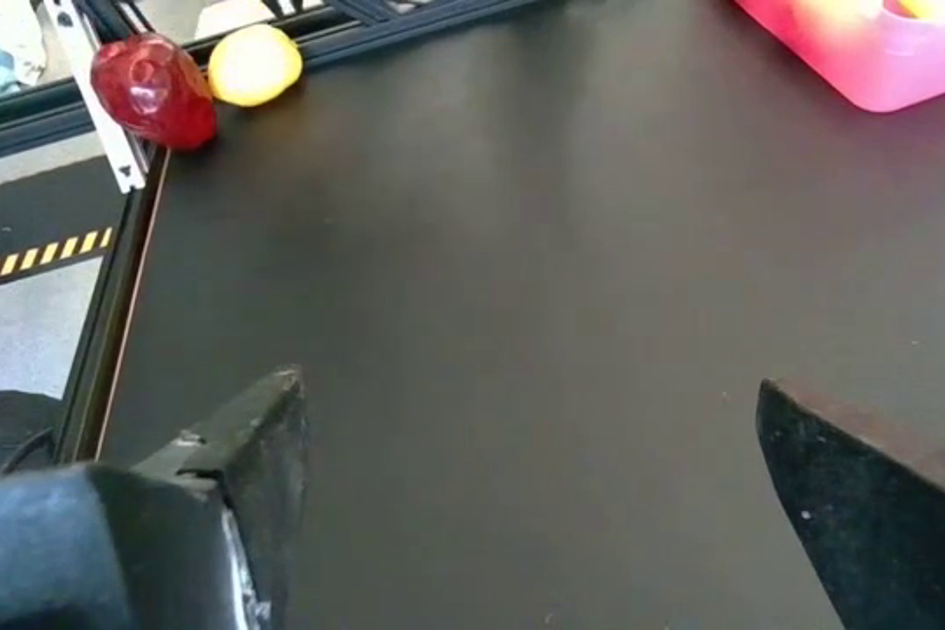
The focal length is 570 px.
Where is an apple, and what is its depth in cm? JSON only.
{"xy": [153, 88], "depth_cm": 41.5}
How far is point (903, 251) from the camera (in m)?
0.307
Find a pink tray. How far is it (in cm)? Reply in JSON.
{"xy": [905, 44], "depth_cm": 33.1}
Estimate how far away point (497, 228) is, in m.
0.365
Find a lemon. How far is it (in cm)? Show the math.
Position in the image: (254, 65)
Opposite edges: (208, 81), (299, 50)
Size in the image = √((299 - 208)² + (81 - 50)²) = 96 px
Physical size ≈ 7.8 cm
Depth = focal length × physical size / size in the image = 570 × 7.8 / 96 = 46.3 cm
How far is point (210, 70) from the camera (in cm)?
46.4
